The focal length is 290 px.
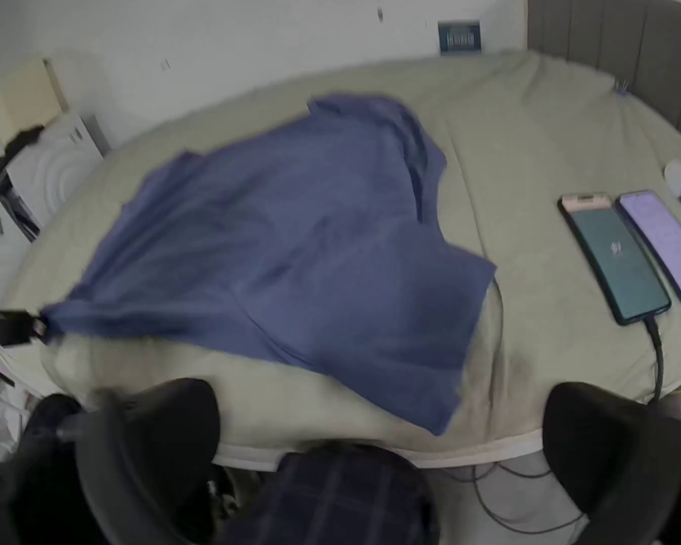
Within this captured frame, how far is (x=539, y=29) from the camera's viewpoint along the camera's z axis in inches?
22.30

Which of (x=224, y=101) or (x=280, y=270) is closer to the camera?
(x=280, y=270)

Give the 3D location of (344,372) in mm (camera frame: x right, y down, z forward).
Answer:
(2, 77, 215)

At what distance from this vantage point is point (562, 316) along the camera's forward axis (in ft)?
0.634

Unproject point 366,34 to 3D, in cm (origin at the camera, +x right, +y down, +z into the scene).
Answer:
(7.0, -92.3, 86.3)

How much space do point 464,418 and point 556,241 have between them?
0.645 feet

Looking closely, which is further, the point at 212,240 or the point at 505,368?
the point at 212,240

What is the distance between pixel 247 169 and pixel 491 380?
0.443 m

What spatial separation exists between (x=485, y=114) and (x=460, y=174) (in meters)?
0.201

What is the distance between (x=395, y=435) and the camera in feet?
0.623

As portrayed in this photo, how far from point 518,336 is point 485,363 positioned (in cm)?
3.6

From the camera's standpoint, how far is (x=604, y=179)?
0.830ft

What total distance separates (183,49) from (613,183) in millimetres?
1510

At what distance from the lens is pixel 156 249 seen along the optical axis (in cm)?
37.9

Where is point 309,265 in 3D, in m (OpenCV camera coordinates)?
(-0.031, -0.007, 0.287)

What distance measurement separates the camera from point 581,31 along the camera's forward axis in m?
0.385

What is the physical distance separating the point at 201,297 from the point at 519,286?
31.3 cm

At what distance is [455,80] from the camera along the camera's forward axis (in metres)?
0.537

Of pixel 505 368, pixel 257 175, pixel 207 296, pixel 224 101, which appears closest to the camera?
pixel 505 368

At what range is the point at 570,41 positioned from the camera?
44.7 centimetres

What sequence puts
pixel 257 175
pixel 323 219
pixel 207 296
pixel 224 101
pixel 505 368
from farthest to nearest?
1. pixel 224 101
2. pixel 257 175
3. pixel 323 219
4. pixel 207 296
5. pixel 505 368

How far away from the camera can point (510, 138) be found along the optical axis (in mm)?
347

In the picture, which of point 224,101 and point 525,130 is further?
point 224,101
